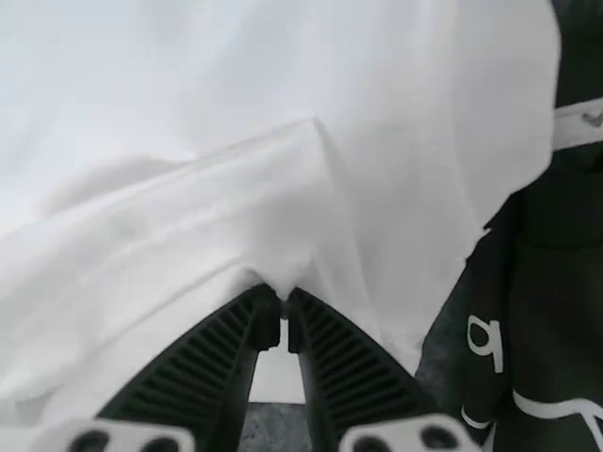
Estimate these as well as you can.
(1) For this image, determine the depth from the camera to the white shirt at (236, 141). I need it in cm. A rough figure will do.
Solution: Approximately 12 centimeters.
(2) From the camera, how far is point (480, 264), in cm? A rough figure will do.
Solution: Approximately 13 centimeters.
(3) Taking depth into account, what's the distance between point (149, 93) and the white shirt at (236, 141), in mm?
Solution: Approximately 26 millimeters.
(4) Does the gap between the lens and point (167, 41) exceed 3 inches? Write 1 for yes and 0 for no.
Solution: 1
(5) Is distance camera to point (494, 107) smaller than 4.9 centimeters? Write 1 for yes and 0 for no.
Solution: 0
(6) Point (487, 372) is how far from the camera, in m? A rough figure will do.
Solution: Approximately 0.13 meters.
